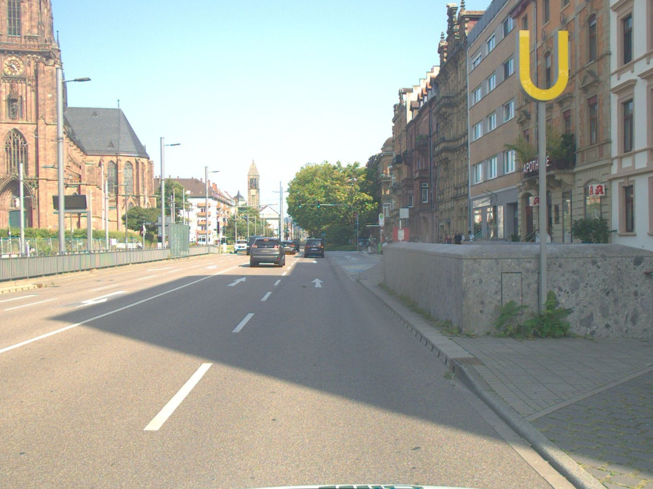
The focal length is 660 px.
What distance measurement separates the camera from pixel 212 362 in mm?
8440

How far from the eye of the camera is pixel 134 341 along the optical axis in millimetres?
10212

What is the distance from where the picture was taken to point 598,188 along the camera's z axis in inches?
1164

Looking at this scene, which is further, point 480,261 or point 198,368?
point 480,261

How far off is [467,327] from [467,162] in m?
48.4

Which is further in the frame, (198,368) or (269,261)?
(269,261)

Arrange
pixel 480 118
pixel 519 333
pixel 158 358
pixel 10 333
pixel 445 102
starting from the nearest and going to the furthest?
pixel 158 358
pixel 519 333
pixel 10 333
pixel 480 118
pixel 445 102

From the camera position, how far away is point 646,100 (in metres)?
26.3

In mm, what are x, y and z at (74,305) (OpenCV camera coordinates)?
(-6224, 1442, 16386)

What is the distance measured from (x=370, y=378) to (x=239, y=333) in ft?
13.6

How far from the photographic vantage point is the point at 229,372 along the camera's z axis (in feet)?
25.8

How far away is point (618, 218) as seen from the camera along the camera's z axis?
28893mm

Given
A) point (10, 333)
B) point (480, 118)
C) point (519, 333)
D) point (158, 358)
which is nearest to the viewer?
point (158, 358)

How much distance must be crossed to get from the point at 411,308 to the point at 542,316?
4.12m

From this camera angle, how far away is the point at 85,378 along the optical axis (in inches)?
288

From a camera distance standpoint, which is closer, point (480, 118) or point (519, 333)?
point (519, 333)

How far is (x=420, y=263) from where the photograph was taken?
1416cm

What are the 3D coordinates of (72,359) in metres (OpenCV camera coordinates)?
(-3.30, 1.42, 8.64)

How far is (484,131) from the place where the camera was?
50.6 m

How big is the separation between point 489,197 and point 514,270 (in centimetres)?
4145

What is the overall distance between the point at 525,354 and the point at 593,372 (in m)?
1.03

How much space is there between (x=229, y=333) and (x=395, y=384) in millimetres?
4600

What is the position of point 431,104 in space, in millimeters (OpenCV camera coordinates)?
(11488, -14682, 71896)
